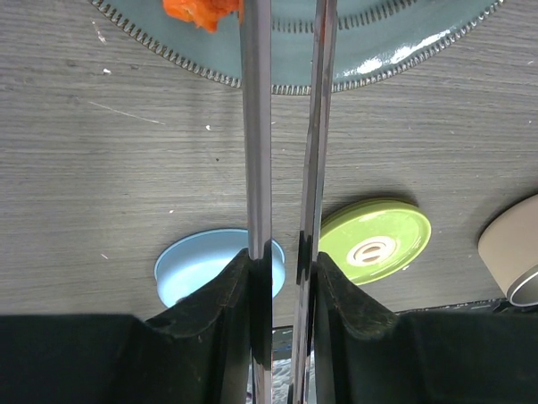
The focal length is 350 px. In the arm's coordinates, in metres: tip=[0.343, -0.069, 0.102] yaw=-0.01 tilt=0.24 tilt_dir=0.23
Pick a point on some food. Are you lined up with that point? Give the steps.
Food: at (197, 15)
Going straight down, the gripper lands at: (248, 138)
Gap right in the image ~ -0.019 m
Gap up in the image ~ 0.078 m
Image right, in the arm's axes = (cos(yaw), sin(yaw)) = (cos(-0.01), sin(-0.01)) = (1.000, -0.010)
Image up, in the arm's axes = (-sin(yaw), cos(yaw)) = (0.010, 1.000)
Move = gap right * image right + gap up * image up = -0.019 * (1.000, -0.010) + 0.078 * (0.010, 1.000) = (-0.018, 0.078) m
Target = tip + move = (0.343, -0.069) + (-0.018, 0.078) = (0.325, 0.009) m
Length of the move = sqrt((-0.018)**2 + 0.078**2) = 0.080 m
Lined up (within 0.02 m)? 0.080 >= 0.02, so no
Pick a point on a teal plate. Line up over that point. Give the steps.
Teal plate: at (385, 36)
Going straight down, the gripper lands at: (248, 138)
Gap right in the image ~ 0.064 m
Gap up in the image ~ 0.061 m
Image right, in the arm's axes = (cos(yaw), sin(yaw)) = (cos(-0.01), sin(-0.01)) = (1.000, -0.010)
Image up, in the arm's axes = (-sin(yaw), cos(yaw)) = (0.010, 1.000)
Move = gap right * image right + gap up * image up = 0.064 * (1.000, -0.010) + 0.061 * (0.010, 1.000) = (0.065, 0.060) m
Target = tip + move = (0.343, -0.069) + (0.065, 0.060) = (0.408, -0.009) m
Length of the move = sqrt(0.065**2 + 0.060**2) = 0.088 m
Lined up to begin with (within 0.02 m)? 0.088 >= 0.02, so no
